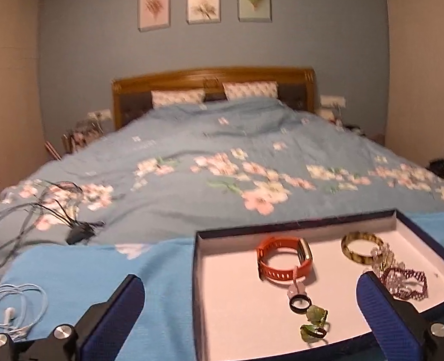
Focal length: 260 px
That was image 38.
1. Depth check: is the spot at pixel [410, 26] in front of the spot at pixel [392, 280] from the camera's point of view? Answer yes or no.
No.
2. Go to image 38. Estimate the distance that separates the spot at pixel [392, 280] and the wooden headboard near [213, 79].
Around 2.16m.
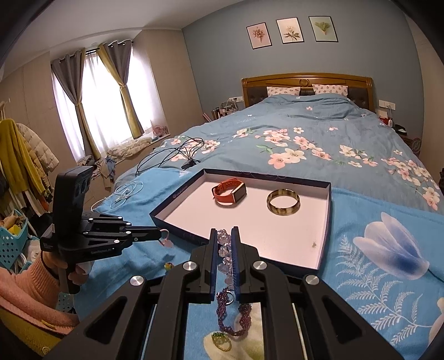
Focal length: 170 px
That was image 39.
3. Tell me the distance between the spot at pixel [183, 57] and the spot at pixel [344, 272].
Around 3.27m.
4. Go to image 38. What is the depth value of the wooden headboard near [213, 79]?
Around 2.14m.
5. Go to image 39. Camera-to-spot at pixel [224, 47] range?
Around 1.90m.
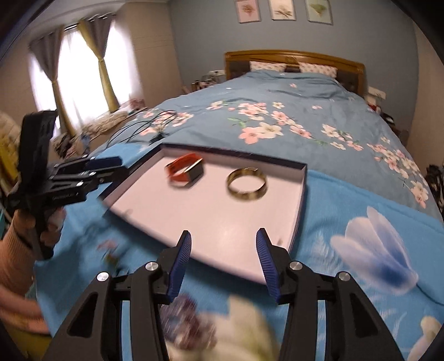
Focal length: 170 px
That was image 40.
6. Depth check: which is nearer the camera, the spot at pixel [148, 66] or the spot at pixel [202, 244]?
The spot at pixel [202, 244].
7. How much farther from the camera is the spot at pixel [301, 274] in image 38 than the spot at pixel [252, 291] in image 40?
0.11m.
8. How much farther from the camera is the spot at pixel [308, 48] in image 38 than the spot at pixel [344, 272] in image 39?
1.93m.
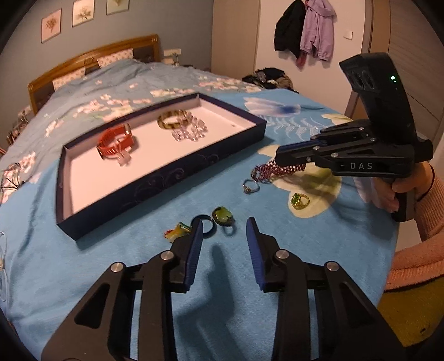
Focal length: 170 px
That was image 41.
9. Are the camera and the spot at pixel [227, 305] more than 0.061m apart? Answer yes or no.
Yes.
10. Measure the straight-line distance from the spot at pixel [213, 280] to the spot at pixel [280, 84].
Around 1.74m.
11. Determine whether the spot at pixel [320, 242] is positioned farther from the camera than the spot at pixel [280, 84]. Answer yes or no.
No.
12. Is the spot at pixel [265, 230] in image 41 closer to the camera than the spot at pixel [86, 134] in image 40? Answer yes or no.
Yes.
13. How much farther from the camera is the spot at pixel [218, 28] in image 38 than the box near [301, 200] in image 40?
1.86m.
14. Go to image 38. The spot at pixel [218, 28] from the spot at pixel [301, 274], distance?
Around 2.31m.
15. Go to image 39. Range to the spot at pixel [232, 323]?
Around 0.15m.
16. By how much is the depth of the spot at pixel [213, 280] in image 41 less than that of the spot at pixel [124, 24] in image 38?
1.90m.
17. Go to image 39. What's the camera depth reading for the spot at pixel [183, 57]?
Around 2.20m.
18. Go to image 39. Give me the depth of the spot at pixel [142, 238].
Around 0.21m.
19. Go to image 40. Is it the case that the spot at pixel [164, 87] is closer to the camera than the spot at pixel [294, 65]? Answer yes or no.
No.
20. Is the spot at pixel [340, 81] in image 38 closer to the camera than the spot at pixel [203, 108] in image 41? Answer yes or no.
No.
